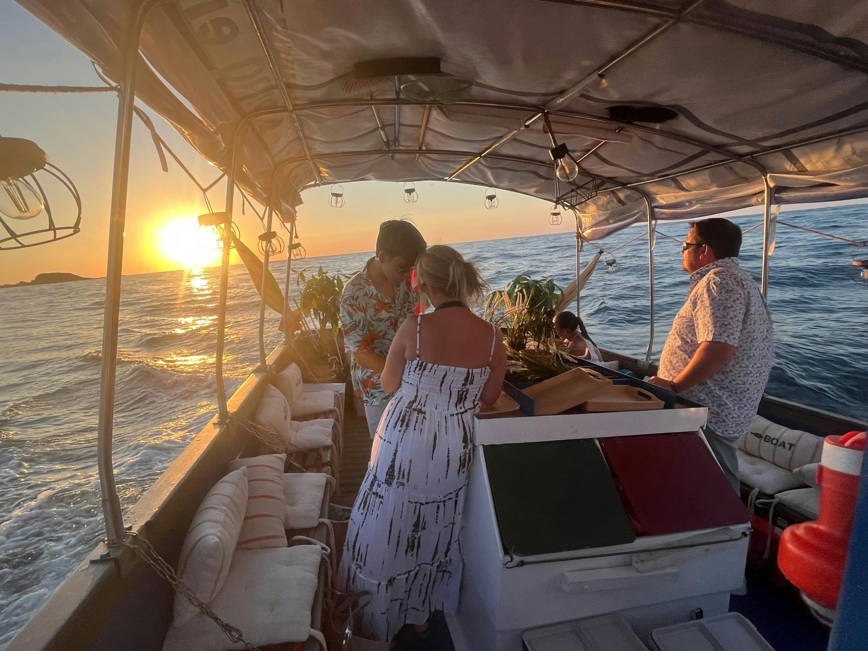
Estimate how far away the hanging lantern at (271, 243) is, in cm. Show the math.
Edge pixels: (258, 245), (284, 245)
Actual size ≈ 21.0 cm
Size in the image = 284 - 258 = 26 px
Focal length ≈ 460 px
Depth = focal length * actual size / size in the image = 460 * 21.0 / 26 = 371.5 cm
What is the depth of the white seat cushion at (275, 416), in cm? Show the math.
Edge pixels: (269, 384), (288, 441)
Actual size ≈ 41.9 cm
Size in the image = sqrt((288 - 269)^2 + (441 - 384)^2) = 60 px
Depth = focal length * actual size / size in the image = 460 * 41.9 / 60 = 321.2 cm
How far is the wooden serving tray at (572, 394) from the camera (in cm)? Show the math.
Edge pixels: (534, 413), (612, 382)
Actual size ≈ 31.2 cm
Size in the image = sqrt((612 - 534)^2 + (413 - 382)^2) = 84 px
Depth = focal length * actual size / size in the image = 460 * 31.2 / 84 = 170.9 cm
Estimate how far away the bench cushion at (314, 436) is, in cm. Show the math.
Edge pixels: (289, 435), (333, 432)
Actual size ≈ 31.1 cm
Size in the image = sqrt((333 - 289)^2 + (435 - 432)^2) = 44 px
Depth = focal length * actual size / size in the image = 460 * 31.1 / 44 = 325.1 cm
